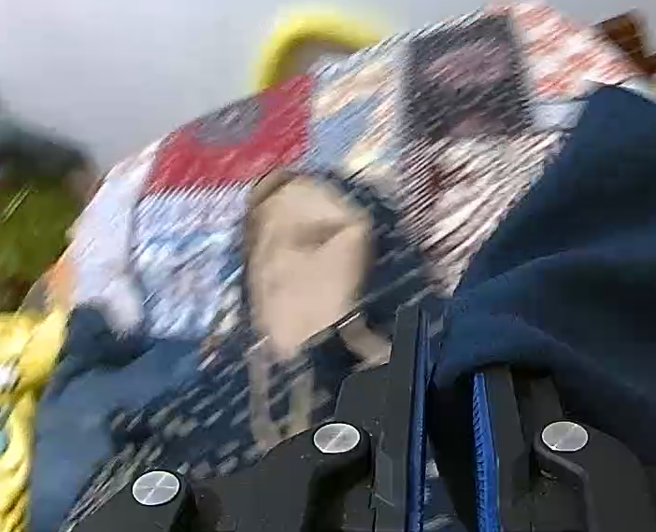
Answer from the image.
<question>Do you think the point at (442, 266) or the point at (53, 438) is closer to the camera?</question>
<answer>the point at (442, 266)</answer>
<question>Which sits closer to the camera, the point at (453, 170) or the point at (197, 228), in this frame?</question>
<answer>the point at (453, 170)</answer>
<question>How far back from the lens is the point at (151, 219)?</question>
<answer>~28 inches</answer>
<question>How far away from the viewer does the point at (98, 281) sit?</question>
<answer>~28 inches</answer>
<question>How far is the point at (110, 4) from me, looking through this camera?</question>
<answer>~54 inches</answer>
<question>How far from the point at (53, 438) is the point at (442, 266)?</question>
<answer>~19 inches</answer>
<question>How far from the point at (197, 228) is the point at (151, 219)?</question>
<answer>~3 inches</answer>
